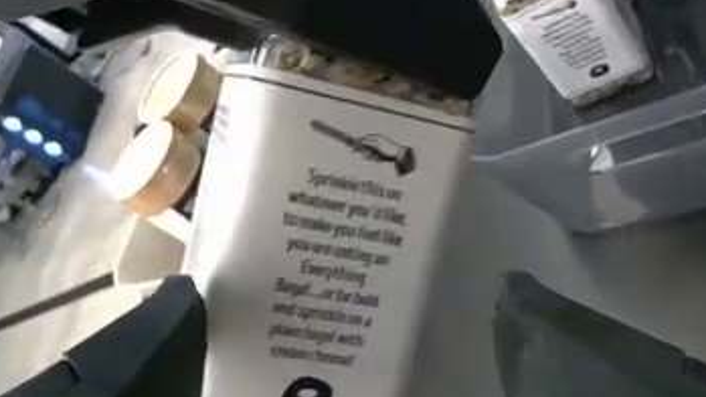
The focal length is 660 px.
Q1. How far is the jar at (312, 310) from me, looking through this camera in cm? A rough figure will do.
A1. 11

